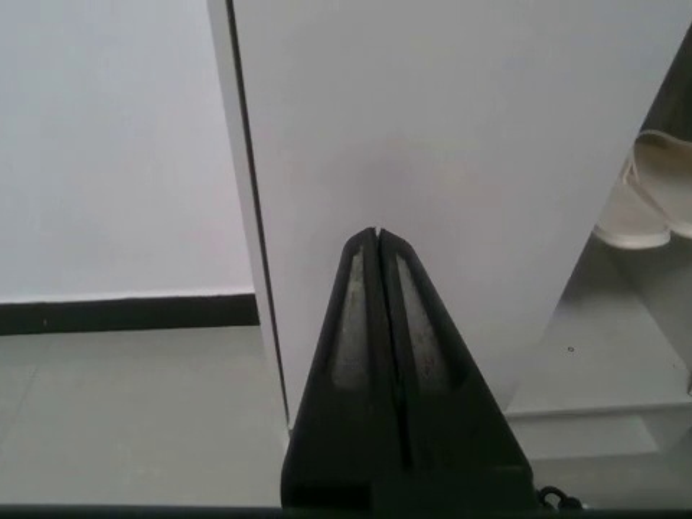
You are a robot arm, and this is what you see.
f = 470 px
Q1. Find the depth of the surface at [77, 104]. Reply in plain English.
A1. Around 52.8 centimeters.

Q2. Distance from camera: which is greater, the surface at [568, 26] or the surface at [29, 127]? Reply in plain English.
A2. The surface at [29, 127], by depth.

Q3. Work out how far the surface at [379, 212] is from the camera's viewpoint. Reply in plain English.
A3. The surface at [379, 212] sits about 31.4 centimeters away.

